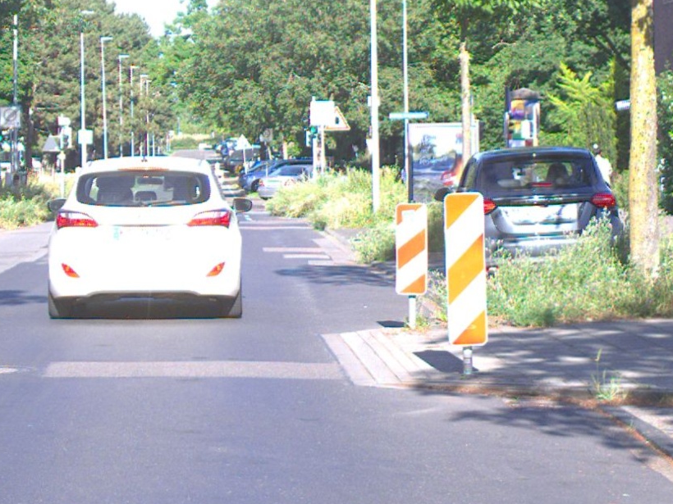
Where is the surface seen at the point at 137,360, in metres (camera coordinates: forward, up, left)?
(20.10, -0.78, 1.42)

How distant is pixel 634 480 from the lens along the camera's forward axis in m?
13.4

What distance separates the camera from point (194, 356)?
2037cm

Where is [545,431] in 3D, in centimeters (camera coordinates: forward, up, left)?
(1552, -98, -115)

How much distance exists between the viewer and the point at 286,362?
20039 millimetres

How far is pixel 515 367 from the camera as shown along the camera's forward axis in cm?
1904

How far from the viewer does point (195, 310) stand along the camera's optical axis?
26561 mm

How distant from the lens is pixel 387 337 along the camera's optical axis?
75.5ft

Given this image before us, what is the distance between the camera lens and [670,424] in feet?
52.1

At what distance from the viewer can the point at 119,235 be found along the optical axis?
81.5 feet

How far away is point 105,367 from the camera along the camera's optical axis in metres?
19.5

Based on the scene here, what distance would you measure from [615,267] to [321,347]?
5.03 meters

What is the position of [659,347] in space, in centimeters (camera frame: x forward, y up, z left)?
(2014, -68, -230)
